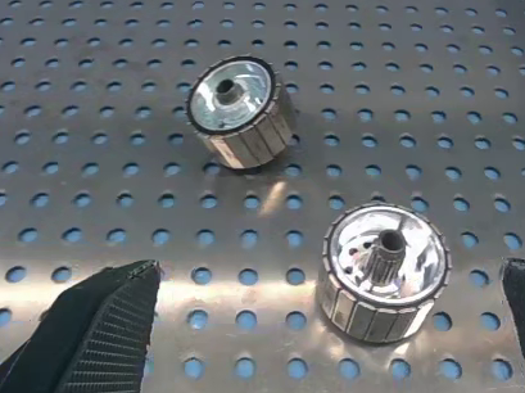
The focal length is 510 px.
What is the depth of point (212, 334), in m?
0.184
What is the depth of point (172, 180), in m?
0.222
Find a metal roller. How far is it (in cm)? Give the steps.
Location: (241, 112)
Edges: (213, 65), (272, 158)
Size in the image = sqrt((272 - 213)^2 + (158 - 65)^2) = 110 px
Real size: about 4.8 cm
Depth = focal length * real size / size in the image = 510 * 4.8 / 110 = 22.3 cm
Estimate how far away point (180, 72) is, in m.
0.261
